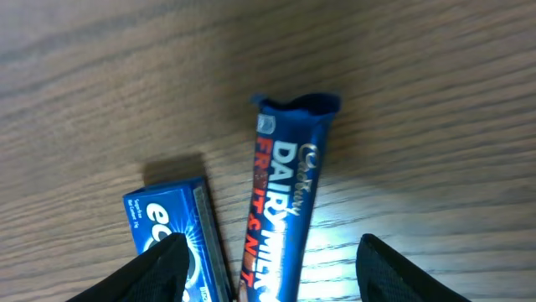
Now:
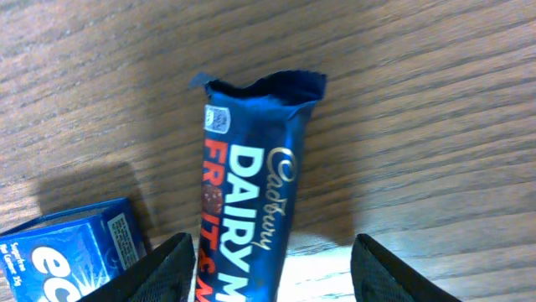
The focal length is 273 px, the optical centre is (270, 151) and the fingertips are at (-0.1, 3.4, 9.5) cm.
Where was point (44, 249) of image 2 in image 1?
[154, 204]
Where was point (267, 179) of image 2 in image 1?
[298, 165]
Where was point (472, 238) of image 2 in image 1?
[462, 223]
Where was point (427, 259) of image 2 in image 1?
[425, 238]
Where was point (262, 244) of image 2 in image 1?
[293, 211]
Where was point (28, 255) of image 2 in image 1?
[144, 208]
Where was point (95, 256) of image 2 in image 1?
[184, 212]
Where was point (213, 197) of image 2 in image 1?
[260, 177]
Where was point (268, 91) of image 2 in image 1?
[301, 105]
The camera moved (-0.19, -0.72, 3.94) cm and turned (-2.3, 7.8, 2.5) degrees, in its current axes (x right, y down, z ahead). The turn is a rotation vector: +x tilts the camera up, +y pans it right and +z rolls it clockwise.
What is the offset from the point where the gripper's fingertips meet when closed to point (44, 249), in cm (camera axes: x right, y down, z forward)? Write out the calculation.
In image 1: (154, 204)
Lens distortion: small
Corrected for the turn = (154, 204) rotated by (2.3, -7.8, -2.5) degrees = (111, 202)
Parallax in x = 111 − 44 = 67 px
Pixels from centre = 111 − 270 = -159 px
Depth = (focal length × move right − pixels from centre × move ahead) ÷ parallax = (273 × (-0.19) − (-159) × 3.94) ÷ 67 = (-51.87 − (-626.46)) ÷ 67 = 574.59 ÷ 67 = 8.6 cm
Right of the camera = (x − centre x) × depth ÷ focal length = (44 − 270) × 8.6 ÷ 273 = -7.1 cm
Down from the camera = (y − centre y) × depth ÷ focal length = (249 − 151) × 8.6 ÷ 273 = 3.1 cm
From the fingertips = (right, down, depth) − fingertips = (-7.1, 3.1, 8.6) − (-0.1, 3.4, 9.5) = (-7.0, -0.3, -0.9) cm
Between the fingers? no
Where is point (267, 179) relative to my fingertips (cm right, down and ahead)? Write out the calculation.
In image 1: (298, 165)
Lens distortion: small
Corrected for the turn = (298, 165) rotated by (2.3, -7.8, -2.5) degrees = (261, 154)
Parallax in y = 154 − 179 = -25 px
Pixels from centre = 154 − 151 = 3 px
Depth = (focal length × move down − pixels from centre × move ahead) ÷ parallax = (273 × (-0.72) − 3 × 3.94) ÷ (-25) = (-196.56 − 11.82) ÷ (-25) = -208.38 ÷ (-25) = 8.3 cm
Right of the camera = (x − centre x) × depth ÷ focal length = (267 − 270) × 8.3 ÷ 273 = -0.1 cm
Down from the camera = (y − centre y) × depth ÷ focal length = (179 − 151) × 8.3 ÷ 273 = 0.9 cm
From the fingertips = (right, down, depth) − fingertips = (-0.1, 0.9, 8.3) − (-0.1, 3.4, 9.5) = (0.0, -2.5, -1.2) cm
Between the fingers? no
